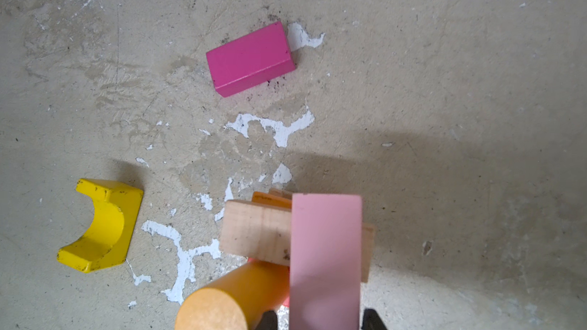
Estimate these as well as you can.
If this photo were flipped left-to-right, would the pale pink bar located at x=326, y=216 appear to the right or left of the orange cylinder located at x=218, y=316?
[1] left
[2] right
Answer: [1] left
Rotate this image 180 degrees: would the orange cylinder located at x=218, y=316 then appear higher than the pale pink bar?
[1] no
[2] yes
Answer: [2] yes
If the magenta block located at x=254, y=58 and the pale pink bar were slid sideways until both sat on one line of sight from the camera, which would block the view of the other, the pale pink bar or the magenta block located at x=254, y=58?
[1] the pale pink bar
[2] the magenta block
Answer: [1] the pale pink bar
After applying np.flipud to the image, which would appear lower, the magenta block located at x=254, y=58 or the orange cylinder located at x=218, y=316?
[1] the magenta block
[2] the orange cylinder
Answer: [1] the magenta block
On a round trip from its current spot to the magenta block located at x=254, y=58 and back, does the gripper's return leg head left in the camera view?
[1] no
[2] yes
Answer: [1] no
To shift a digital zoom from framing the orange cylinder located at x=218, y=316 to framing the pale pink bar, which horizontal direction must the view pan in the image, right or left?
[1] left
[2] right
Answer: [2] right
